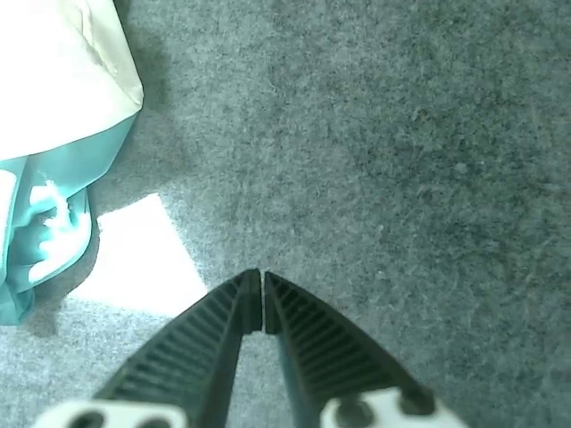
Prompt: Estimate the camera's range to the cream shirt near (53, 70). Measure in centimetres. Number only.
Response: 18.2

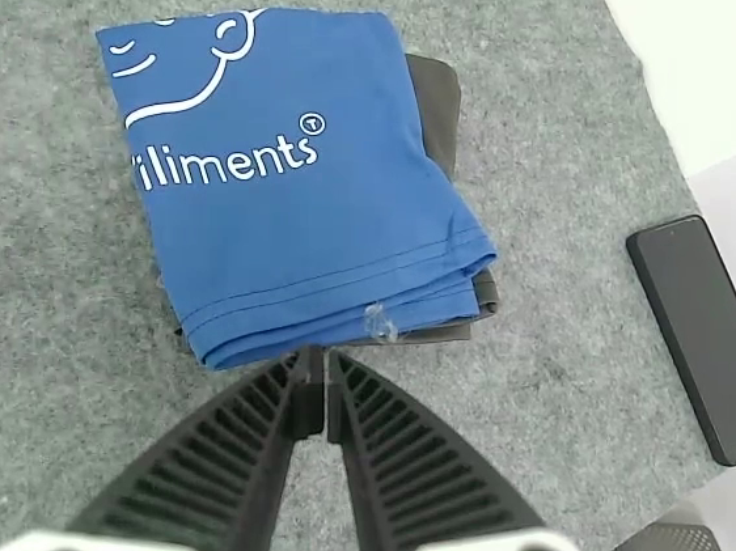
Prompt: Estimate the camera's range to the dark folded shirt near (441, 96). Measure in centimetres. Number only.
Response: 32.8

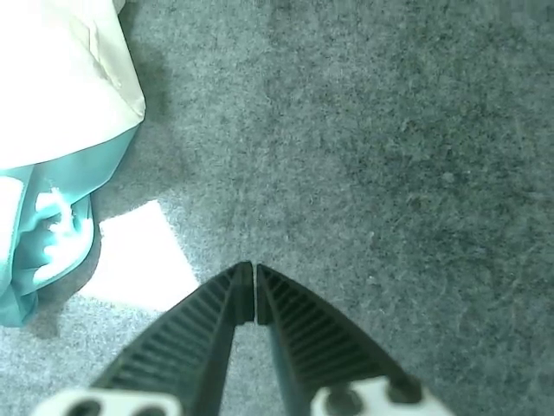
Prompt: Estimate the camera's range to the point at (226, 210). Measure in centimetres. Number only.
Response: 25.5

